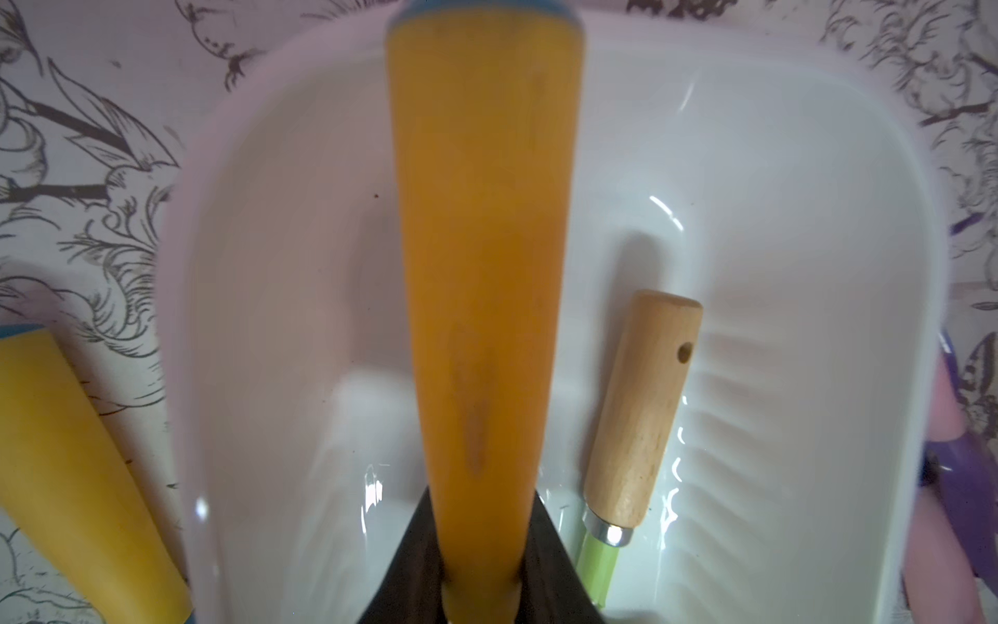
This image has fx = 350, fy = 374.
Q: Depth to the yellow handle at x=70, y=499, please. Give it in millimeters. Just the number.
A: 101
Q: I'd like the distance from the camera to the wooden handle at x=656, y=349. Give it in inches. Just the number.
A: 4.4
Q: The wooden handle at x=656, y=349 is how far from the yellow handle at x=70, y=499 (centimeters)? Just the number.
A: 17.9
